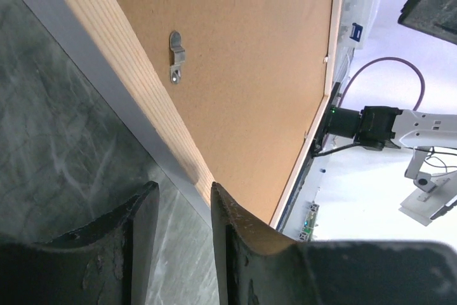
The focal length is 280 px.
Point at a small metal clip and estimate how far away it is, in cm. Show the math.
Location: (179, 55)
Endpoints: (177, 32), (178, 83)
Size in pixels = sqrt((178 - 177)**2 + (83 - 32)**2) = 51 px
Actual size ~ 2.3 cm
Distance = focal length * actual size / size in pixels = 280 * 2.3 / 51 = 12.6 cm
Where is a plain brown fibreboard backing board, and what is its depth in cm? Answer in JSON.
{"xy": [246, 95], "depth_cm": 21.0}
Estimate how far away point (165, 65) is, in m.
0.125
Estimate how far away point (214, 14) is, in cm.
14.7
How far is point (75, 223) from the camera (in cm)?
11.7
